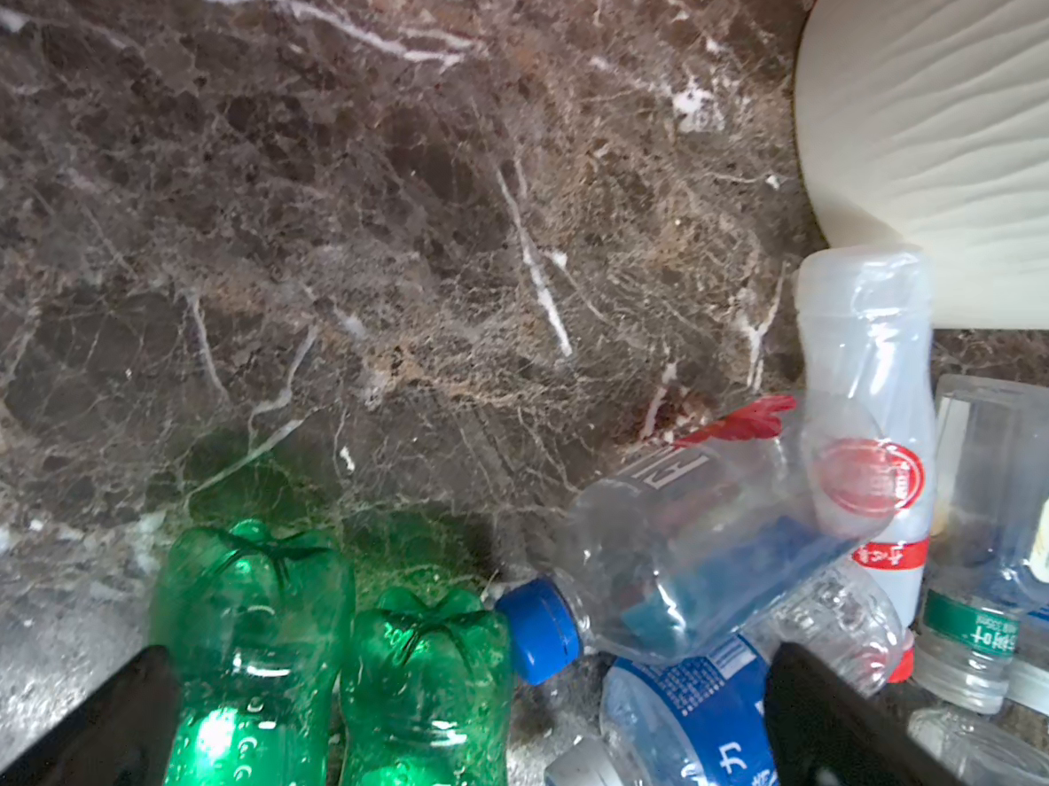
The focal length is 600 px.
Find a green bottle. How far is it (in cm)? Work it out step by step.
Pixel: (426, 680)
Endpoints: (349, 736), (506, 740)
Size in pixels = sqrt((506 - 349)**2 + (740 - 736)**2) = 157 px
Actual size ~ 5.1 cm
Depth = focal length * actual size / size in pixels = 600 * 5.1 / 157 = 19.5 cm
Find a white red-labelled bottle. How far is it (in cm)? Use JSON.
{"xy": [864, 289], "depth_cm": 27.3}
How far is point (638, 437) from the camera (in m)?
0.29
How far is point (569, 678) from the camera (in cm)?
26.7
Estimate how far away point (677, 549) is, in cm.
21.3
